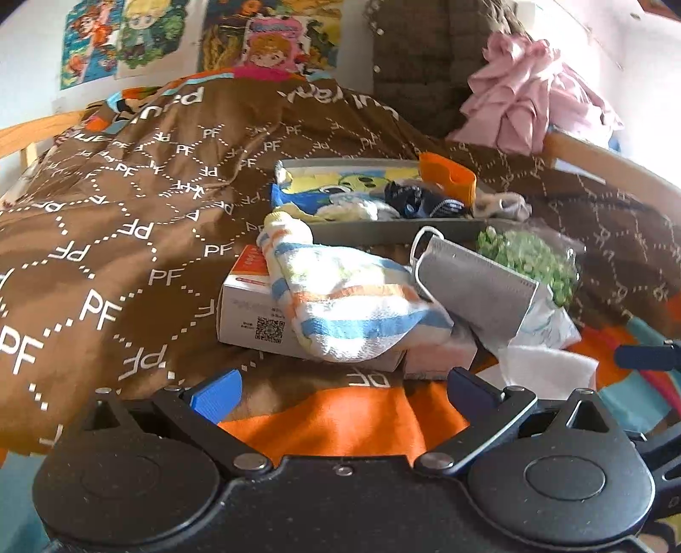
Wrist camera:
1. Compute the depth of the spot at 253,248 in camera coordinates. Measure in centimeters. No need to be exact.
approximately 25 centimetres
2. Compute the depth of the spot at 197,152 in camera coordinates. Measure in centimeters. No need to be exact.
approximately 50 centimetres
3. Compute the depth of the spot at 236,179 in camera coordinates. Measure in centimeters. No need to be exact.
approximately 50 centimetres
